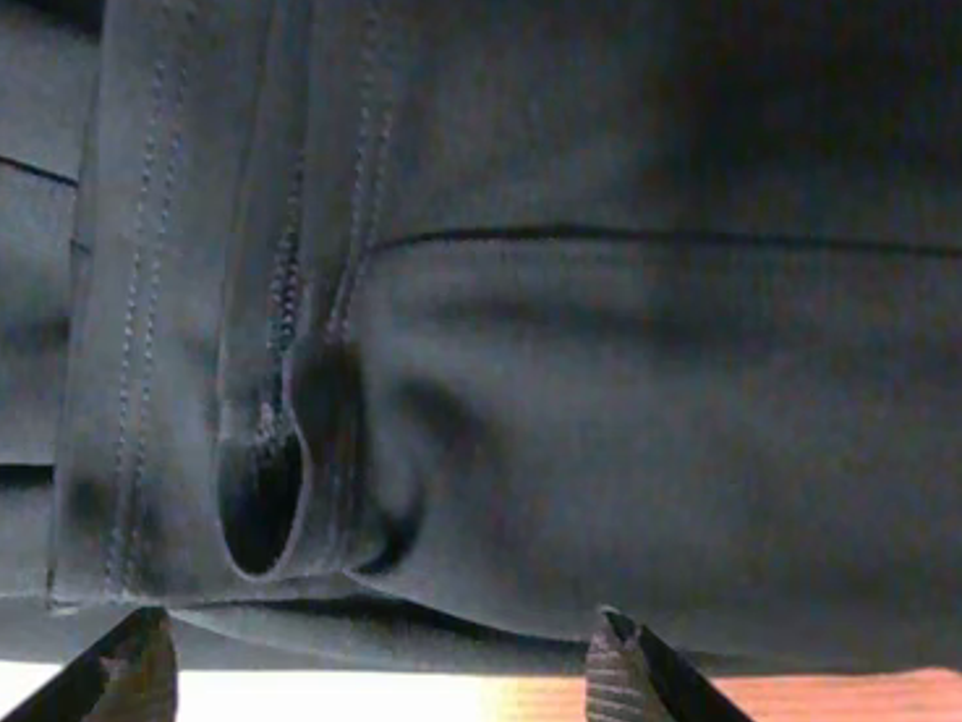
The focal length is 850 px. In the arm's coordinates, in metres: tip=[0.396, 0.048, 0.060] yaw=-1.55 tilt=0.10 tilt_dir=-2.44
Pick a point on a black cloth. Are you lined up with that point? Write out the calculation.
Black cloth: at (597, 252)
Spot straight below the gripper: (368, 453)
Gap right in the image ≈ 0.035 m
Gap up in the image ≈ 0.029 m
Image right, in the arm's axes = (cos(yaw), sin(yaw)) = (cos(-1.55), sin(-1.55)) = (0.021, -1.000)
Image up, in the arm's axes = (-sin(yaw), cos(yaw)) = (1.000, 0.021)
Move = gap right × image right + gap up × image up = 0.035 × (0.021, -1.000) + 0.029 × (1.000, 0.021) = (0.030, -0.034) m
New position = tip + move = (0.396, 0.048) + (0.030, -0.034) = (0.426, 0.014) m
Distance to move = √(0.030² + (-0.034)²) = 0.045 m
Lined up (within 0.02 m)? 0.045 ≥ 0.02, so no
